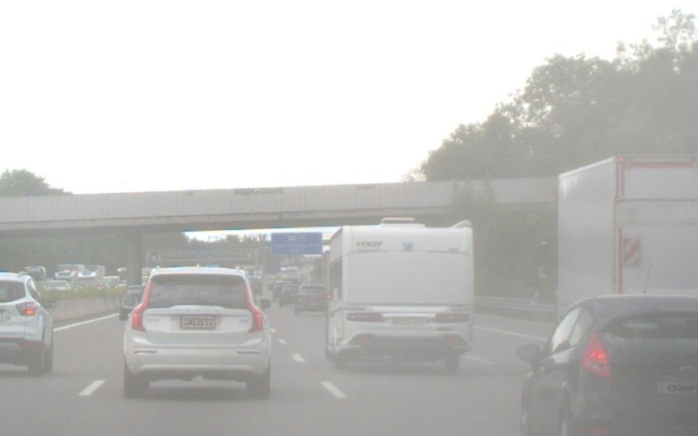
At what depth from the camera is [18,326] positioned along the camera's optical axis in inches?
1698

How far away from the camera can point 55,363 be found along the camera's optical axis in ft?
143

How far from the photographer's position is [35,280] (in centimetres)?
4359

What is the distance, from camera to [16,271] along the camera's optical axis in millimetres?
43751

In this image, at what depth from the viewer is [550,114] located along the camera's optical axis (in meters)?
42.8

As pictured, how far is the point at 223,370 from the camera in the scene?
115 feet

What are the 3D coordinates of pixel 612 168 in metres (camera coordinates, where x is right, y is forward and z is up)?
(3.98, 42.93, 0.74)

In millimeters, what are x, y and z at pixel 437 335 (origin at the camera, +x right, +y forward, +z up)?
(1476, 46944, -1943)

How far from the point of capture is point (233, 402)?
3516 centimetres

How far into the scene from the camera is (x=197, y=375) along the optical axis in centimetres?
3507

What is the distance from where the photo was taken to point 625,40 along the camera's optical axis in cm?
4256

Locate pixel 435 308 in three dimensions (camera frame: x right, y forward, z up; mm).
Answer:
(1449, 46946, -1494)
